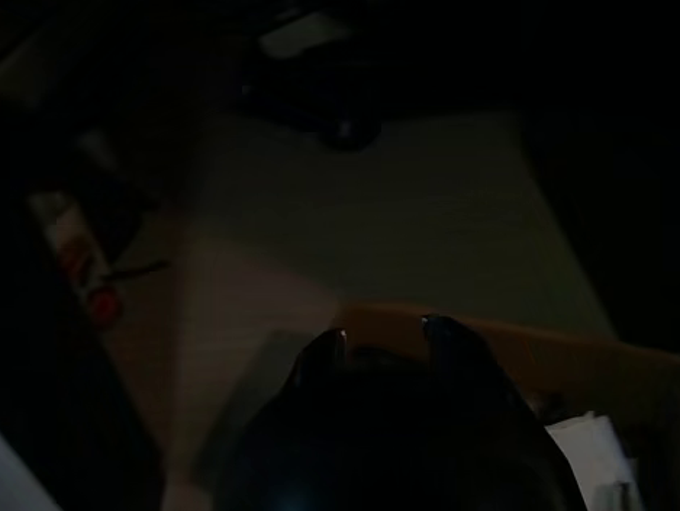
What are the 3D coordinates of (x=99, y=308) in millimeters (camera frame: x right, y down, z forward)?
(-433, 95, 1053)

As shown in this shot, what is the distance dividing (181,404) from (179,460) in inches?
3.96

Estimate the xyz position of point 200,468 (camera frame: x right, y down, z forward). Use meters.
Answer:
(-0.204, 0.311, 0.866)

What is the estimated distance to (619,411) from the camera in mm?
779

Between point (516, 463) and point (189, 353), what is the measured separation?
1.018 metres

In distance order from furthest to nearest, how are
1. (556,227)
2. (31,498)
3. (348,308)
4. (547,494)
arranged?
(556,227)
(348,308)
(31,498)
(547,494)

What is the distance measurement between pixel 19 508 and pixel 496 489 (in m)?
0.719

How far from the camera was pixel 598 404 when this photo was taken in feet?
2.584

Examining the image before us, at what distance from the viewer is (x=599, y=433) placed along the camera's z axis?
70.2 centimetres

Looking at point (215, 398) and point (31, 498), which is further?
point (215, 398)

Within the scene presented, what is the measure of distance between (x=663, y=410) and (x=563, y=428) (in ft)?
0.480

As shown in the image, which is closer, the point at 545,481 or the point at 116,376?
the point at 545,481

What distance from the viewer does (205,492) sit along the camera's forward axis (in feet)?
2.749

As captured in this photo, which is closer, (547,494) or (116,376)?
(547,494)

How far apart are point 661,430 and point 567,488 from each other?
2.576ft

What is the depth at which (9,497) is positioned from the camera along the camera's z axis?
0.619 metres

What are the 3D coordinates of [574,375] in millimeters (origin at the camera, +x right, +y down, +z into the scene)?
(307, 156, 776)

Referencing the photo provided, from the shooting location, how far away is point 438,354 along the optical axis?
9.9 centimetres

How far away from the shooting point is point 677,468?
0.679 meters

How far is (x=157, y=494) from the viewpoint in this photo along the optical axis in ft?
2.715

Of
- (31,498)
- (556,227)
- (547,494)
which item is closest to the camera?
(547,494)

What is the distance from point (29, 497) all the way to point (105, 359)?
174 millimetres

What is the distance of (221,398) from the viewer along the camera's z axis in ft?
3.133
